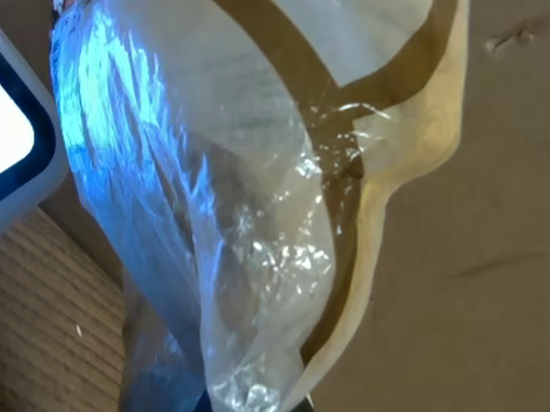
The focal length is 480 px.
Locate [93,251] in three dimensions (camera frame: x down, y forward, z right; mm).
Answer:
(25, 258, -98)

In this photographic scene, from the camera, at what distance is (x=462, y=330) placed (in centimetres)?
25.6

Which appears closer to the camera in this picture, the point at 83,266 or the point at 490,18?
the point at 490,18

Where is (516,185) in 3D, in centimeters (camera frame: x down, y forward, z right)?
(-0.9, 20.0, 10.1)

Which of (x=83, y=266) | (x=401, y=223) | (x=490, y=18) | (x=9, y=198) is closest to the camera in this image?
(x=9, y=198)

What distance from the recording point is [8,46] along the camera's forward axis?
0.499 ft

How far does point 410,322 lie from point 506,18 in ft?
0.523

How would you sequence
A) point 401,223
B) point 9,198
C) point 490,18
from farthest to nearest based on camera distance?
point 401,223 > point 490,18 > point 9,198

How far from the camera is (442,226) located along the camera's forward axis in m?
0.220

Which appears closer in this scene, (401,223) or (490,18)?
(490,18)

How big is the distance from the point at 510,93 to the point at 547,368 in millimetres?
166

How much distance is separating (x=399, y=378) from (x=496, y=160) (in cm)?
15.8

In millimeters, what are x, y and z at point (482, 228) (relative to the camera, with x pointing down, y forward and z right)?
(10, 216, 93)

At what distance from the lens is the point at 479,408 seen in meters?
0.294

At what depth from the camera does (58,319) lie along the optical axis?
0.230 metres

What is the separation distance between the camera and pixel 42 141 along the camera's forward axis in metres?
0.154

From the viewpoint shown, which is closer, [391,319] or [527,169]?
[527,169]

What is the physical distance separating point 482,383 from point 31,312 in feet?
0.818

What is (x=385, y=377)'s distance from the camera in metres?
0.293

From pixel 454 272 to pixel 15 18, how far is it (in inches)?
8.93

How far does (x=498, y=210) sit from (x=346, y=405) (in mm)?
179

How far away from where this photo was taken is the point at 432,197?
21.1 centimetres

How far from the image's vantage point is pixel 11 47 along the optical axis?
0.153m
